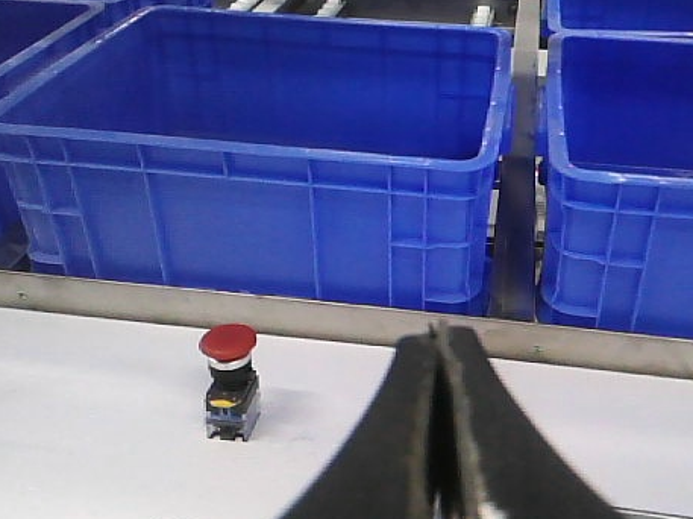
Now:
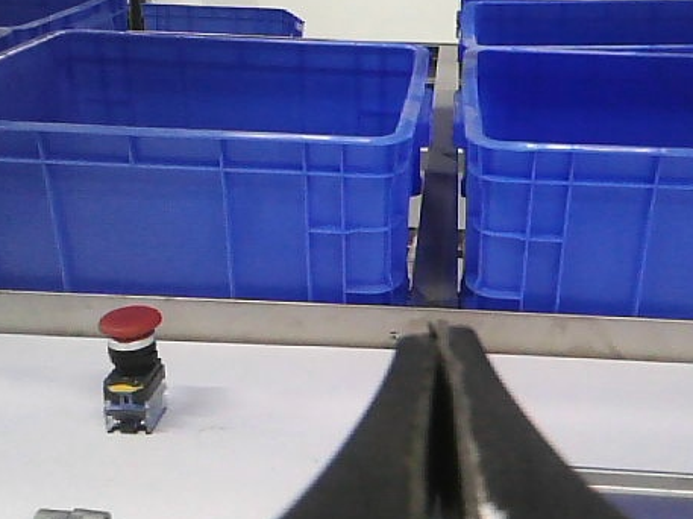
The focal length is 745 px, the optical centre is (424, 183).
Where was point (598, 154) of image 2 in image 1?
[686, 188]
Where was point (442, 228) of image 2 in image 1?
[518, 228]
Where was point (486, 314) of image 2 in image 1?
[559, 329]
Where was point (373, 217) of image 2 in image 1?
[455, 234]
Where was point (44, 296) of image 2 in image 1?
[146, 288]
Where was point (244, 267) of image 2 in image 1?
[330, 269]
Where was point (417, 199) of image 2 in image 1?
[494, 194]
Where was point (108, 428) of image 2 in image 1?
[208, 434]
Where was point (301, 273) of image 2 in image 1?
[382, 278]
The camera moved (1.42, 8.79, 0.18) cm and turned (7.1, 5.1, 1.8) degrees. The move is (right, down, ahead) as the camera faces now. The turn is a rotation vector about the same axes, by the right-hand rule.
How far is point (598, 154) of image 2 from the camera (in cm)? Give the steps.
Same point in image 1: (686, 188)
Lens distortion: small
Corrected for the turn = (686, 188) rotated by (-7.1, -5.1, -1.8) degrees = (617, 272)
Disparity in y = 272 - 154 = 118 px
Pixels from centre = 272 - 183 = 89 px
Depth = (focal length * move down - pixels from centre * move ahead) / disparity = (745 * 8.79 - 89 * 0.18) / 118 = (6548.55 - 16.02) / 118 = 6532.53 / 118 = 55.4 cm
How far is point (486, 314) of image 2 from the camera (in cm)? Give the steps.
Same point in image 1: (559, 329)
Lens distortion: small
Corrected for the turn = (559, 329) rotated by (-7.1, -5.1, -1.8) degrees = (501, 422)
Disparity in y = 422 - 314 = 108 px
Pixels from centre = 422 - 183 = 239 px
Depth = (focal length * move down - pixels from centre * move ahead) / disparity = (745 * 8.79 - 239 * 0.18) / 108 = (6548.55 - 43.02) / 108 = 6505.53 / 108 = 60.2 cm
